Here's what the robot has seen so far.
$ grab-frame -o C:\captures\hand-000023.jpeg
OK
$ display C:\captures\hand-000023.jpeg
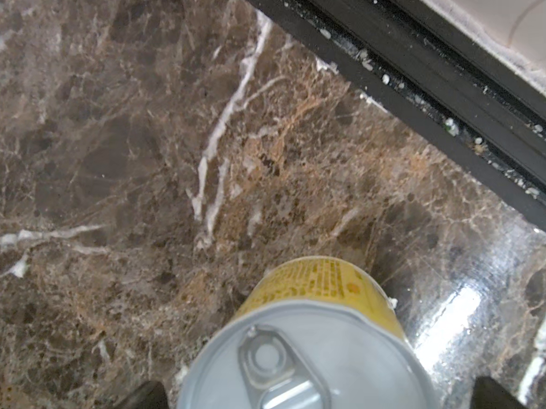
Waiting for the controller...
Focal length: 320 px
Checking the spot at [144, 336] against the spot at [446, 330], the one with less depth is the spot at [446, 330].
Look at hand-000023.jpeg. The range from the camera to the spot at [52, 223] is 7 inches.
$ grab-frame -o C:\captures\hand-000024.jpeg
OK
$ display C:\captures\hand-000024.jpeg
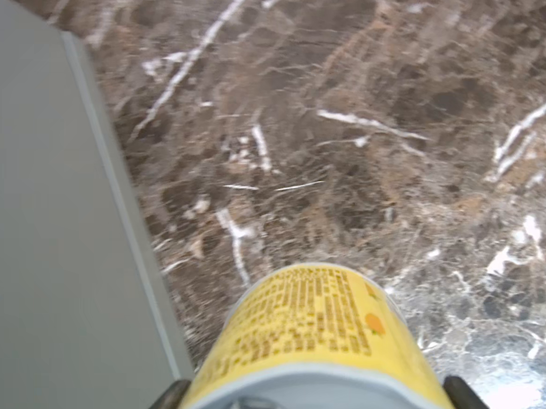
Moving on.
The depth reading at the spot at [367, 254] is 9 inches.
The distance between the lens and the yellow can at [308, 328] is 3 inches.
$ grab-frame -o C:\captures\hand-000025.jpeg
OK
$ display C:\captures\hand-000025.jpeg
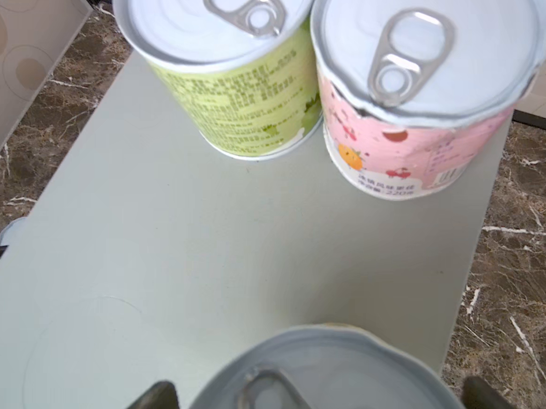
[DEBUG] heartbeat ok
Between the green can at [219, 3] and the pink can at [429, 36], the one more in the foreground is the pink can.
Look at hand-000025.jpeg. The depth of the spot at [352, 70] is 4 inches.
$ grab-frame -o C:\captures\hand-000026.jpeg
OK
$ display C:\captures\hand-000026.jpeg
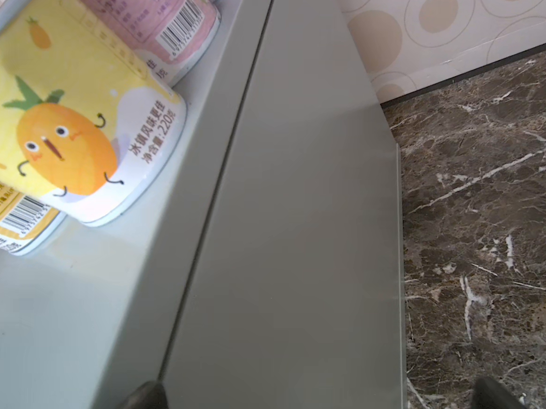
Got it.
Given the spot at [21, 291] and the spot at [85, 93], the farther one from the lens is the spot at [21, 291].
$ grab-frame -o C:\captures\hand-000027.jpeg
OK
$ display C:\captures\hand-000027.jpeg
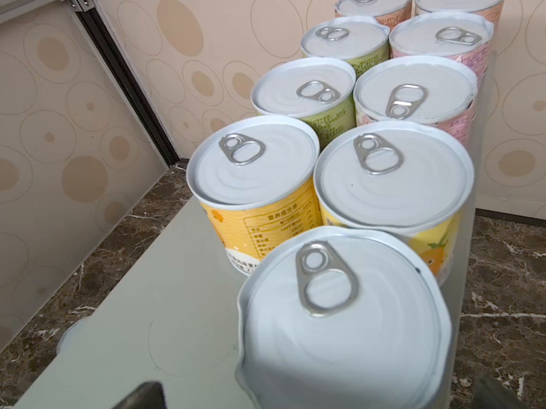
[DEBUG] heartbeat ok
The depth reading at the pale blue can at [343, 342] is 4 inches.
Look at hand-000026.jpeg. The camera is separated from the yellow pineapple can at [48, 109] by 5 inches.
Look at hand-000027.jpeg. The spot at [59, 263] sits 32 inches from the camera.
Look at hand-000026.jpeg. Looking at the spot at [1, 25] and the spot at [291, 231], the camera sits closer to the spot at [1, 25].
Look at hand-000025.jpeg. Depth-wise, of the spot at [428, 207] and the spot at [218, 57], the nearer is the spot at [218, 57].
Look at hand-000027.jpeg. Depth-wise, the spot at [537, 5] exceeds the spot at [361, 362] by 11 inches.
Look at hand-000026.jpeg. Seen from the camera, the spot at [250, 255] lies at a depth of 6 inches.
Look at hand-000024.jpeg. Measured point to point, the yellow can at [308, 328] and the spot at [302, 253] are 7 inches apart.
